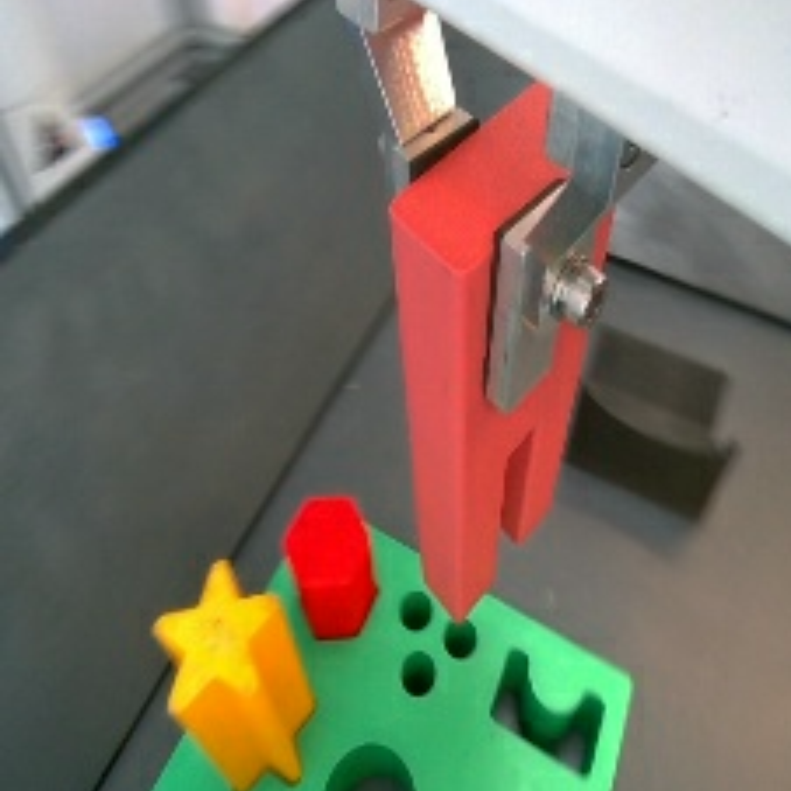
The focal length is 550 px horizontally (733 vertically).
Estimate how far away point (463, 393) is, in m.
0.137
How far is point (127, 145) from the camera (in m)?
0.408
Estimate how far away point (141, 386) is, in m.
0.388
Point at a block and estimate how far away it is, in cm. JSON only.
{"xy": [239, 691], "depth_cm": 22.9}
